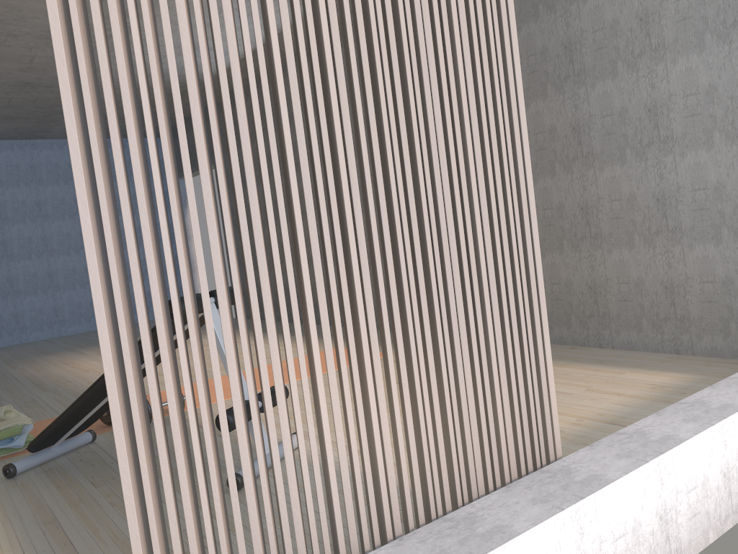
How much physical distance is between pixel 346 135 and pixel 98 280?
571 mm

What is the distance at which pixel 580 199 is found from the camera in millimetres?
4012

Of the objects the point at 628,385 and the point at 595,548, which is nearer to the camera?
the point at 595,548

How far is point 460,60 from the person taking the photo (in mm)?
1507

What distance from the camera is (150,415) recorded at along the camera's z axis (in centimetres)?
350

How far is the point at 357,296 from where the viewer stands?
4.35 feet

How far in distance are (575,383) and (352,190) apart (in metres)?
2.39

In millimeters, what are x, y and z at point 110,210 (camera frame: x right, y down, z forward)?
(-426, -109, 1055)

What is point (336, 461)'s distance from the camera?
2610mm

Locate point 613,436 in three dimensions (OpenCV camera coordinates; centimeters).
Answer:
(68, 44, 177)

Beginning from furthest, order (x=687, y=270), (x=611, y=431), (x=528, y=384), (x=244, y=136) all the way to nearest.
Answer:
(x=687, y=270)
(x=611, y=431)
(x=528, y=384)
(x=244, y=136)

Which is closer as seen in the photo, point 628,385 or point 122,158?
point 122,158

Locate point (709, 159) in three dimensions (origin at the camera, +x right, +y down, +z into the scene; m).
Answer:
(1.78, -0.61, 3.35)

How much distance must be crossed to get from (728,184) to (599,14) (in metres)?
1.25

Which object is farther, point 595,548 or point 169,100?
point 169,100

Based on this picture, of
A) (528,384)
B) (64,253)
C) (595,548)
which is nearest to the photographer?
(595,548)

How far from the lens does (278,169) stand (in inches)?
48.1

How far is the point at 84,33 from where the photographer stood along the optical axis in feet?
3.42

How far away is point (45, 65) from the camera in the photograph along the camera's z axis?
227 inches

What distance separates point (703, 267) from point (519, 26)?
1938 millimetres

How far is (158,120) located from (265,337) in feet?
17.6

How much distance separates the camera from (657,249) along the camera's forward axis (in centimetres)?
365

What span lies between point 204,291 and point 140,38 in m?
0.45
